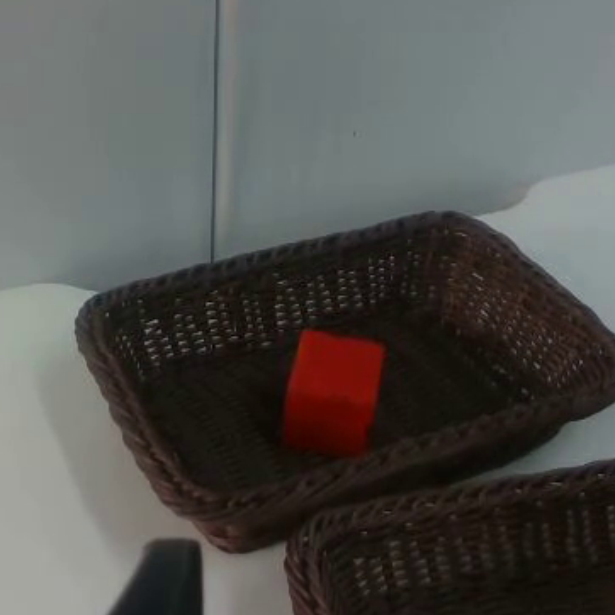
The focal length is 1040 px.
Estimate the red cube's real width, not how big it looks in the image.
(A) 1.1 cm
(B) 4.8 cm
(C) 10.0 cm
(D) 2.3 cm
(B) 4.8 cm
depth from camera for the red cube
(A) 36.6 cm
(B) 56.4 cm
(B) 56.4 cm
